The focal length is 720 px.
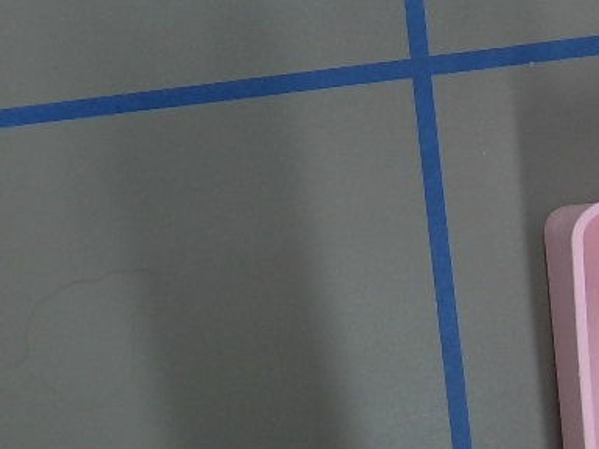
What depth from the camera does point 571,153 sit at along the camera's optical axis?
0.36 m

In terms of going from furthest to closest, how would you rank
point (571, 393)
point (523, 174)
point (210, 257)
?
point (210, 257)
point (523, 174)
point (571, 393)

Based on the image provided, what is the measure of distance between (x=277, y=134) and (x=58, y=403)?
191mm

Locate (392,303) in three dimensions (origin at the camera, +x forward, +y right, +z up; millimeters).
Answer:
(383, 50, -42)

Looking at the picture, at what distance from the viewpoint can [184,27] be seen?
15.12 inches

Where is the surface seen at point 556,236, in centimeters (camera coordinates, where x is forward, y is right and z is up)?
(32.5, 11.8, -0.6)

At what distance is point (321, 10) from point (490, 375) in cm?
21.3

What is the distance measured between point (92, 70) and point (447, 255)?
0.704 feet

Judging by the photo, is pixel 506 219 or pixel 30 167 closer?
pixel 506 219

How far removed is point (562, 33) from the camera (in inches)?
14.14

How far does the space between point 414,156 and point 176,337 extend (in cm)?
16.2

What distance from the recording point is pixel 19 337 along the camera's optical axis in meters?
0.41

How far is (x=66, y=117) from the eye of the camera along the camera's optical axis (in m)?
0.40

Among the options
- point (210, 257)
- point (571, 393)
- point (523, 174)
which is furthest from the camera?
point (210, 257)

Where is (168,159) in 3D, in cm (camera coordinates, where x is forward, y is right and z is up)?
(39.2, -7.0, 3.5)

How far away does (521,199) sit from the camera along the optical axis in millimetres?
369

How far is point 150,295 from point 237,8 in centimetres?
16.2

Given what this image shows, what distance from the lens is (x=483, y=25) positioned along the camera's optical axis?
36.4cm

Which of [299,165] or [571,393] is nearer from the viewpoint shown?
[571,393]

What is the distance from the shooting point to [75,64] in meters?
0.39

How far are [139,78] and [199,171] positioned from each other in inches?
2.36

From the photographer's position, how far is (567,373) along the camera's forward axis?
1.077ft
